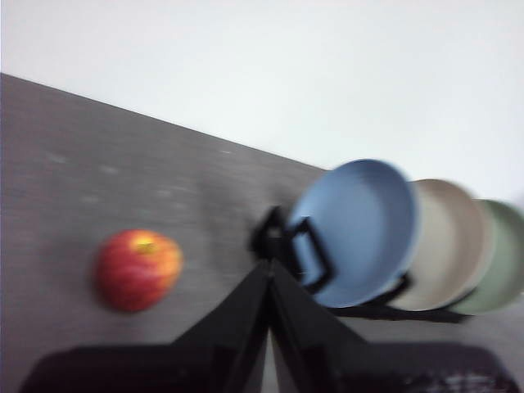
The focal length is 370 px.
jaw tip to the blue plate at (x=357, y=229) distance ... 40.3 cm
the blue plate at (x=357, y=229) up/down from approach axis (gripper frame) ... 14.8 cm down
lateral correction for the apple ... 12.4 cm left
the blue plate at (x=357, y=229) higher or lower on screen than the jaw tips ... higher
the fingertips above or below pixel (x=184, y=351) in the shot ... above
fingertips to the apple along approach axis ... 20.0 cm
